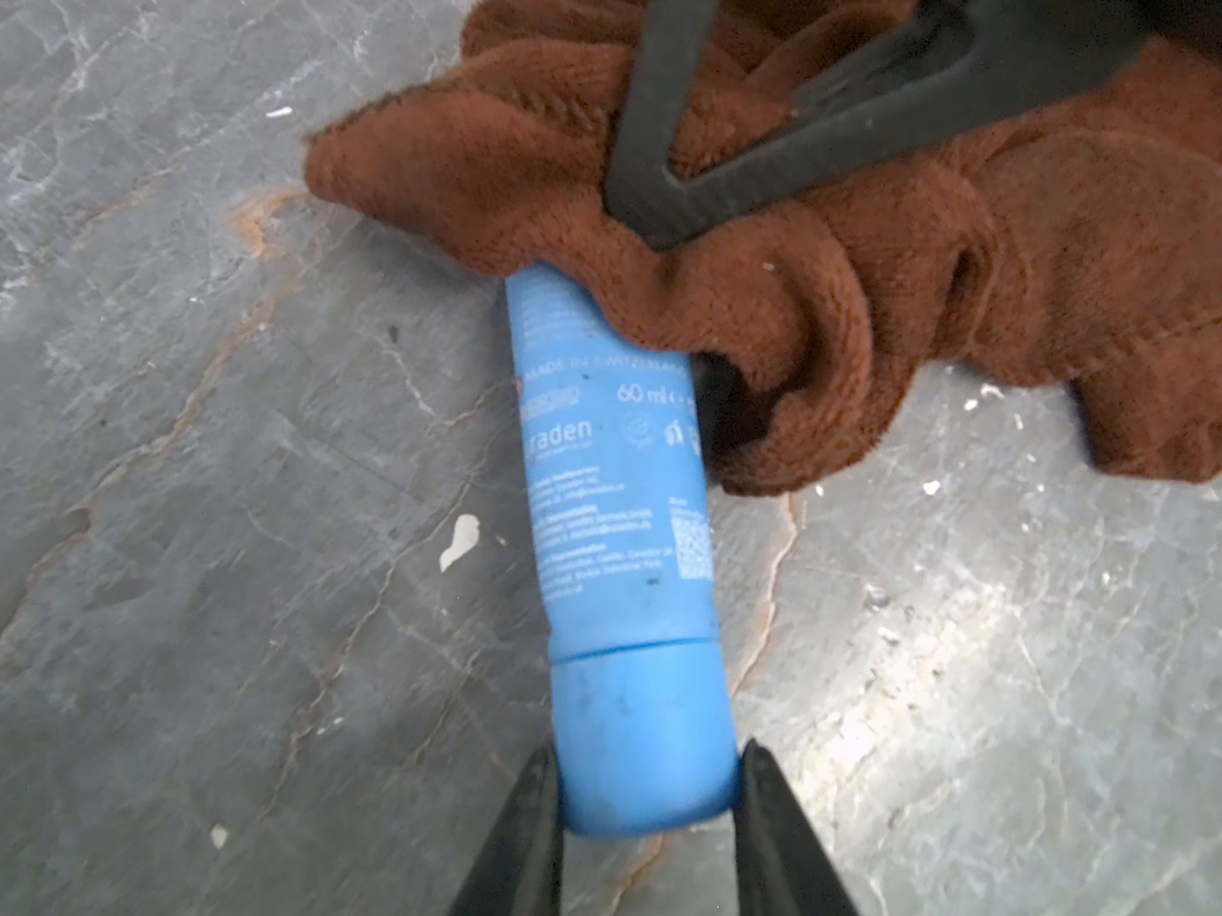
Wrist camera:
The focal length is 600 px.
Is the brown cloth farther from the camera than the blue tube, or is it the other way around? The brown cloth
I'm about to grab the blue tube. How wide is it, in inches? 1.1 inches
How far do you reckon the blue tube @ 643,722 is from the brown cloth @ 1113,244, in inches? 5.4 inches
